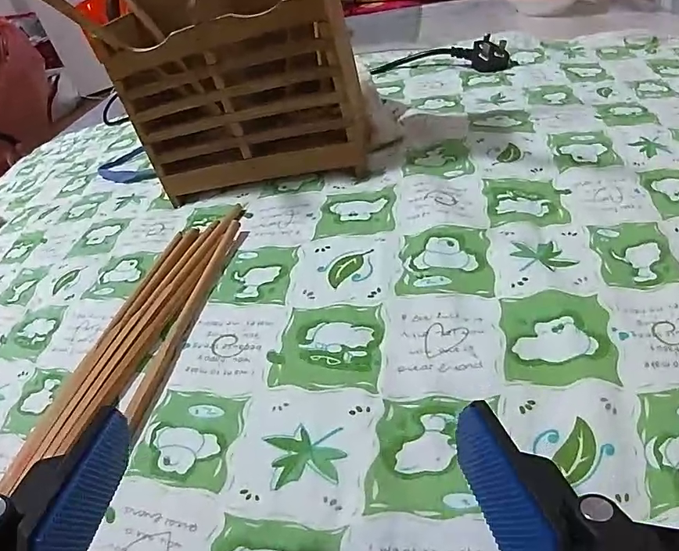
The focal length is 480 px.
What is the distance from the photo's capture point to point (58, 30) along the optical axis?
206.8 cm

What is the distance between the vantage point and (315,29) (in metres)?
0.237

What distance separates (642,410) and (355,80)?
241mm

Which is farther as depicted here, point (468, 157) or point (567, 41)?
point (567, 41)

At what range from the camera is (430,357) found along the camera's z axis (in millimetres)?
175

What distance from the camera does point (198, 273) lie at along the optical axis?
247mm

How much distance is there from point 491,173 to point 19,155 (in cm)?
211.1

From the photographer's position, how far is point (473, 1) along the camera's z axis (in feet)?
2.160

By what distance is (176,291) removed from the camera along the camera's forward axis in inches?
9.39

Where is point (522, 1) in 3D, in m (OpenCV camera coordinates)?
(0.250, -0.361, 0.531)

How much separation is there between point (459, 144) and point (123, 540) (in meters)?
0.277

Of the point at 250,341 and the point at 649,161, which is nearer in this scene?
the point at 250,341

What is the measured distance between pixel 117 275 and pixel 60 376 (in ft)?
0.253

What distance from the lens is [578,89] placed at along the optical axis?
12.71 inches

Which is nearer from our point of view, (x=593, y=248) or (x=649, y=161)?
(x=593, y=248)

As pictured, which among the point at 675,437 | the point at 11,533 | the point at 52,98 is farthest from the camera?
the point at 52,98

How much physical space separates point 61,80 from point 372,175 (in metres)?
2.786

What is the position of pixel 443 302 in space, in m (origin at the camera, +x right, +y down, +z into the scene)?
(0.043, 0.011, 0.195)

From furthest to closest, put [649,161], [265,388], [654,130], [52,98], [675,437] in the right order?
[52,98]
[654,130]
[649,161]
[265,388]
[675,437]

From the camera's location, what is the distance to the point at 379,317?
0.197 metres

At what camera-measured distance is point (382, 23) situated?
652mm

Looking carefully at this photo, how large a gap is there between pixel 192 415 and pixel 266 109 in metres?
0.180

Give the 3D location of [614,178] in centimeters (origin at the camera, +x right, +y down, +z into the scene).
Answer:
(15.2, -5.3, 23.0)
